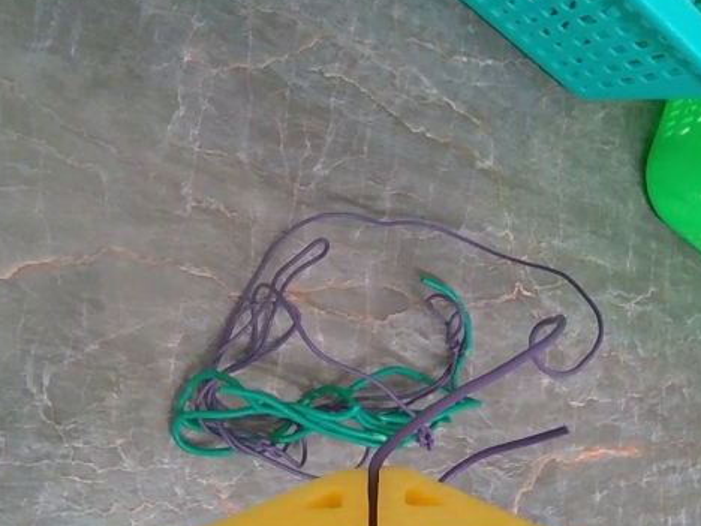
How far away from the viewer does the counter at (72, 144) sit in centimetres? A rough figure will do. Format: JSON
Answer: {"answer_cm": 22}
